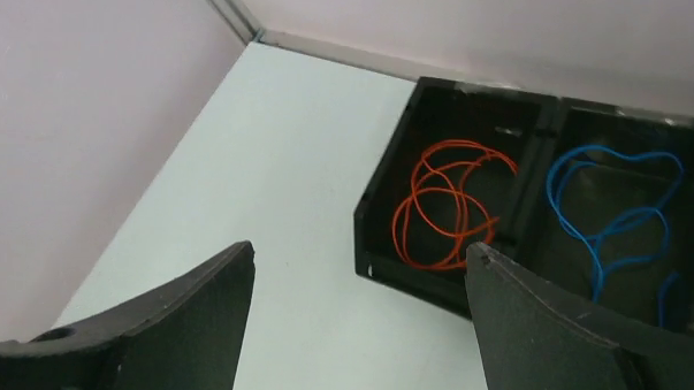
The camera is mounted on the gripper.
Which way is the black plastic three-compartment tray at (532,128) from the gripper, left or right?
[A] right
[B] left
A
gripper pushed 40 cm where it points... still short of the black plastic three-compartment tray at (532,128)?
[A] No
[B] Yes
A
